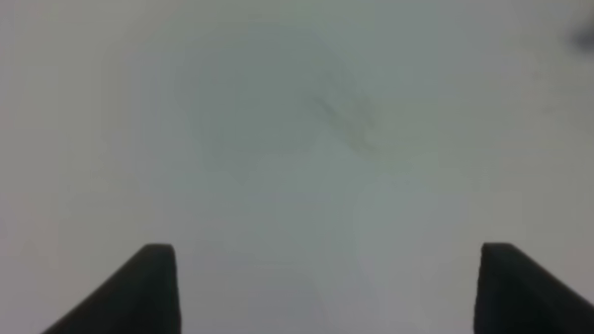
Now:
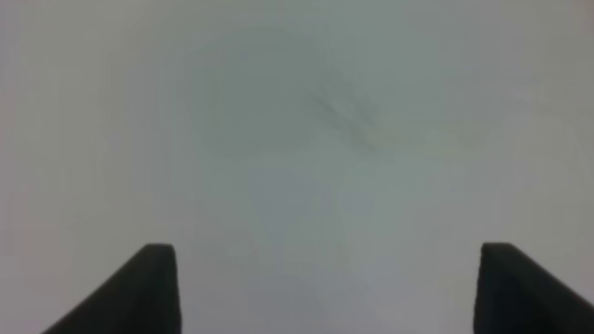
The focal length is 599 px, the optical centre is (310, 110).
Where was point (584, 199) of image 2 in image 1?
[584, 198]
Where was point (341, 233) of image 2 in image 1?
[341, 232]
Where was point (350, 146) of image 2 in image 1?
[350, 145]
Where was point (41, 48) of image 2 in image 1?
[40, 46]
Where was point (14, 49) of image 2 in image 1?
[13, 47]
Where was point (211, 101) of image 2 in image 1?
[210, 99]
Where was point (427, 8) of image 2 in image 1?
[427, 7]
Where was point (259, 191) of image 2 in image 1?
[259, 190]
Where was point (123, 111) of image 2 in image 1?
[122, 109]
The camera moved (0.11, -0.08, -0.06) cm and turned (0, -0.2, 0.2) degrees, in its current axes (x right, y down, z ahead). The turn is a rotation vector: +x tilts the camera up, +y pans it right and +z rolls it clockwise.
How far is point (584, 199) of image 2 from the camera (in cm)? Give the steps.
Match in image 1: (584, 198)
Lens distortion: small
Without the rotation = (584, 198) rotated by (0, 0.2, -0.2) degrees = (587, 197)
Disparity in x = 587 − 584 = 3 px, too small to triangulate
Depth by eye ≈ 37.9 cm
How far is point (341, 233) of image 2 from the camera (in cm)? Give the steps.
Match in image 1: (341, 232)
Lens distortion: small
Without the rotation = (341, 232) rotated by (0, 0.2, -0.2) degrees = (344, 232)
Disparity in x = 344 − 341 = 3 px, too small to triangulate
Depth by eye ≈ 36.7 cm
